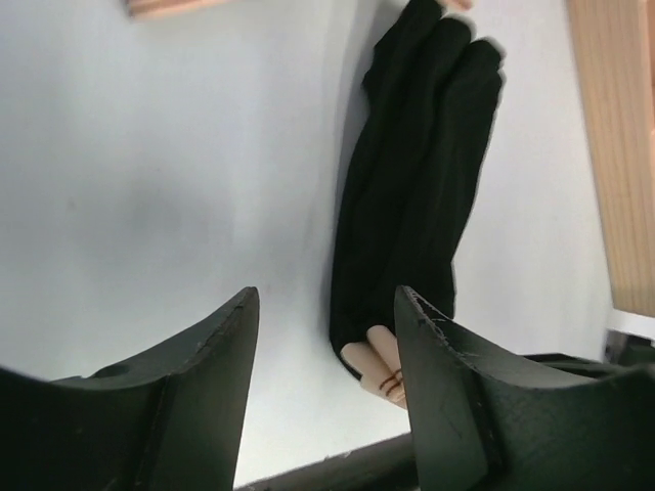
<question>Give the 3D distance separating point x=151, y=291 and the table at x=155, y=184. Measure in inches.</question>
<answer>The actual distance between point x=151, y=291 and the table at x=155, y=184 is close to 1.7 inches.</answer>
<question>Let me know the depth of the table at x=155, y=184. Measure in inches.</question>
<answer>In this image, the depth of the table at x=155, y=184 is roughly 6.0 inches.</answer>
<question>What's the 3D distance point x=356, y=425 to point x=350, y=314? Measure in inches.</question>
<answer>Point x=350, y=314 lies at a distance from point x=356, y=425 of about 3.0 inches.</answer>
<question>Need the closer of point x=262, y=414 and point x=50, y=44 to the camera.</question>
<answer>Between point x=262, y=414 and point x=50, y=44, the one that comes first in depth is point x=50, y=44.</answer>
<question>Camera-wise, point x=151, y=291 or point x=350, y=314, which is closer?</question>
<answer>Between point x=151, y=291 and point x=350, y=314, the one that comes first in depth is point x=151, y=291.</answer>
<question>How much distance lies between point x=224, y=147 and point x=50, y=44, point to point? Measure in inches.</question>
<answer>In the real scene, point x=224, y=147 and point x=50, y=44 are separated by 2.6 inches, point to point.</answer>
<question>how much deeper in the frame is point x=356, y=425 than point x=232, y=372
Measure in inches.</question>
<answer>Point x=356, y=425 is farther from the camera than point x=232, y=372 by 5.1 inches.</answer>
